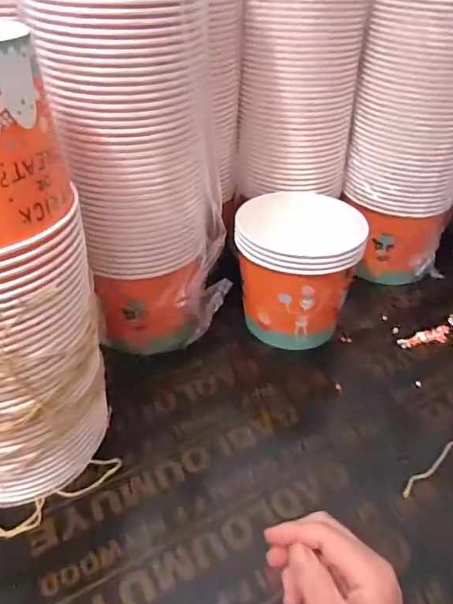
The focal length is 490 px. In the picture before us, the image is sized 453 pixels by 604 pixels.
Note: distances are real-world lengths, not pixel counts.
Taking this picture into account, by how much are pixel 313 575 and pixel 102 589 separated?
7.20 inches

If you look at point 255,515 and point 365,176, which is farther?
point 365,176

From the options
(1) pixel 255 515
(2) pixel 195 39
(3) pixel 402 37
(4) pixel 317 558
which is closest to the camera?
(4) pixel 317 558

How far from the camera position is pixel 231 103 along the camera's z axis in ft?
2.085

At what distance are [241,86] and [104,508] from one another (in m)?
0.513

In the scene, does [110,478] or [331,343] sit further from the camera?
[331,343]

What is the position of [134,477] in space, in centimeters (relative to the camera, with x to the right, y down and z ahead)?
(-9.0, 16.9, 51.2)

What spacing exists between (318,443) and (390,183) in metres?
0.362

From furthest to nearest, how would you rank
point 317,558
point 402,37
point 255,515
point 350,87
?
point 350,87 > point 402,37 > point 255,515 > point 317,558

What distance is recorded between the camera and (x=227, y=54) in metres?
0.599

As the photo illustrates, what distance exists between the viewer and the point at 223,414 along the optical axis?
57.1cm

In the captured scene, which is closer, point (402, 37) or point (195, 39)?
point (195, 39)

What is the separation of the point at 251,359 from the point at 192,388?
0.288 feet

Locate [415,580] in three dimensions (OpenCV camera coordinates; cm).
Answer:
(16.1, 23.2, 44.9)

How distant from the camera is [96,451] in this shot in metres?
0.528

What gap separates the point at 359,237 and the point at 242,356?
211 mm

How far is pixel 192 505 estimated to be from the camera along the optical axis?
1.614ft

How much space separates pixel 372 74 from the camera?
0.618 metres

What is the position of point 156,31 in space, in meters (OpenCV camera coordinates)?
(-0.064, -0.246, 0.418)

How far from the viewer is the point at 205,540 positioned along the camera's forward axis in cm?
46.6

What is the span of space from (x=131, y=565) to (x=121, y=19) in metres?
0.476

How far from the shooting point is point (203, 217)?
56.0 centimetres

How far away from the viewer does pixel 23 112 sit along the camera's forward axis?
32.2 centimetres
